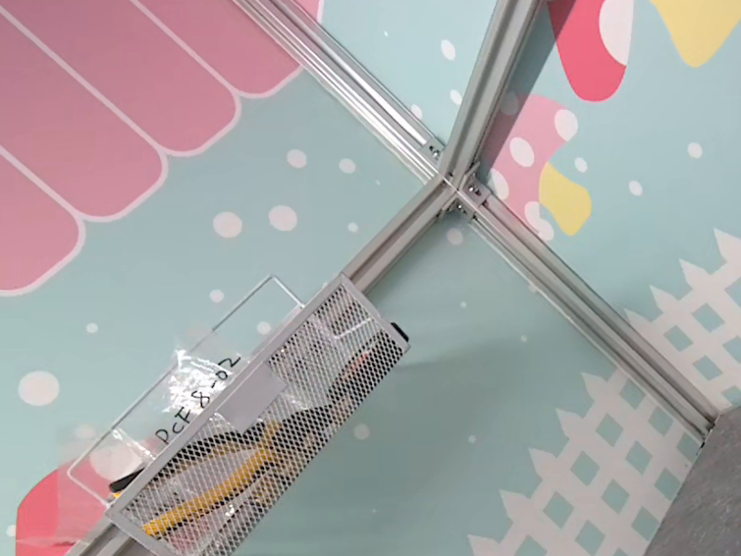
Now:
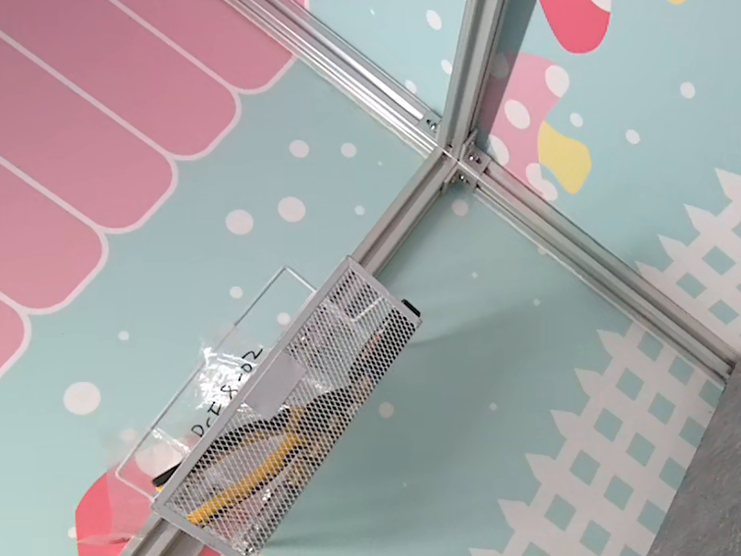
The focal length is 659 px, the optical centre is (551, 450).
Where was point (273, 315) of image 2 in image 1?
[253, 324]
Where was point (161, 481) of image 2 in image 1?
[119, 486]
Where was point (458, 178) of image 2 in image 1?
[456, 207]
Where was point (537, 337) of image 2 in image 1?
[521, 373]
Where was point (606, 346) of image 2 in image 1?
[588, 389]
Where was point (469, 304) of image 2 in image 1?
[456, 333]
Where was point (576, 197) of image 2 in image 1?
[572, 240]
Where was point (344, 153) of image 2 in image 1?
[342, 169]
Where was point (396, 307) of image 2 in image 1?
[384, 329]
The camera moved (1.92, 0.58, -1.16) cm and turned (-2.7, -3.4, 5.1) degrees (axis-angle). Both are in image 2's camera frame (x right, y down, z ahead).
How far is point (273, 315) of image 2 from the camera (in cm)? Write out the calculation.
Match in image 1: (253, 324)
Lens distortion: small, but non-square pixels can throw off triangulation
Depth by eye: about 65.9 cm
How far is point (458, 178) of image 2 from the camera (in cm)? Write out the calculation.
Match in image 1: (456, 207)
Lens distortion: small, but non-square pixels can throw off triangulation
Depth by eye: about 78.9 cm
